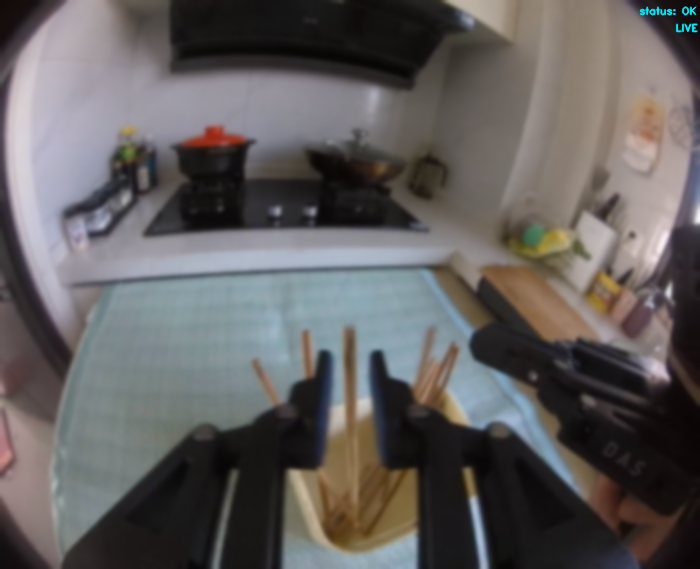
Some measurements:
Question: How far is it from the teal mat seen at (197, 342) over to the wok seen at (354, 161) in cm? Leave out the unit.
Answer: 53.8

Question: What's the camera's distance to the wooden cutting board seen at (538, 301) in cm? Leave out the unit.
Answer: 49.9

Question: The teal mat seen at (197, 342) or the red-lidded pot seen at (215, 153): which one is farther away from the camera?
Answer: red-lidded pot

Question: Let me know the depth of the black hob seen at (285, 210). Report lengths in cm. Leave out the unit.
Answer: 66.3

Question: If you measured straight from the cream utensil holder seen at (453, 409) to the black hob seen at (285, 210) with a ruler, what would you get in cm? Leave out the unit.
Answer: 60.0

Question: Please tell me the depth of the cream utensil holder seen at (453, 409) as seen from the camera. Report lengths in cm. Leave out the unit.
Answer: 22.8

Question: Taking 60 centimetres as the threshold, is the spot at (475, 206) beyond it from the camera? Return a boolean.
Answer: True

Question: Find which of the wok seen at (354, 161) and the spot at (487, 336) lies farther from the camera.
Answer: wok seen at (354, 161)

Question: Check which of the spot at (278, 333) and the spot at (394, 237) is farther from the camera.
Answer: spot at (394, 237)

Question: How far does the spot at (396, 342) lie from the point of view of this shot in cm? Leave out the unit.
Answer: 45.7

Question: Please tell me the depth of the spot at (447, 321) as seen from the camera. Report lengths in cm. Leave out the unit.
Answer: 52.2

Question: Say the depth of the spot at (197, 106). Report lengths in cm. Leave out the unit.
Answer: 67.9

